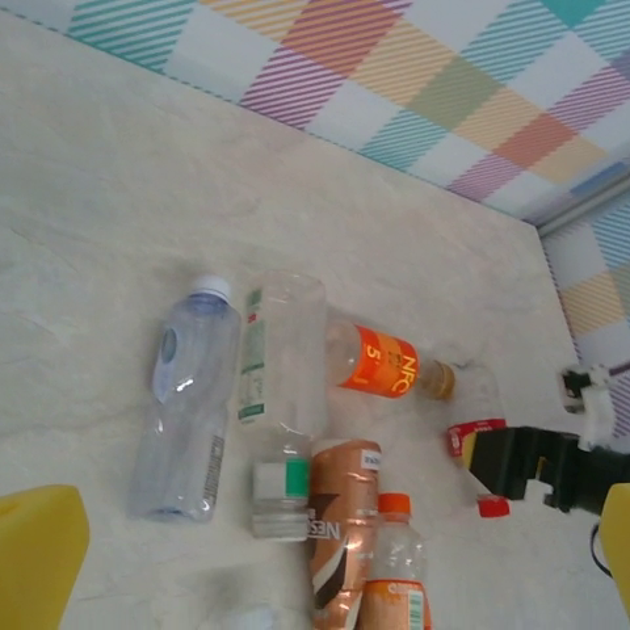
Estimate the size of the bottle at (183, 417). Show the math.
Actual size ≈ 17.7 cm
Opposite edges: (169, 519), (205, 276)
Apparent size = √((205 - 169)² + (519 - 276)²) = 246 px
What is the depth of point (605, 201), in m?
0.84
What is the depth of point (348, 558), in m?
0.37
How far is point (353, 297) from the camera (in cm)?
55.5
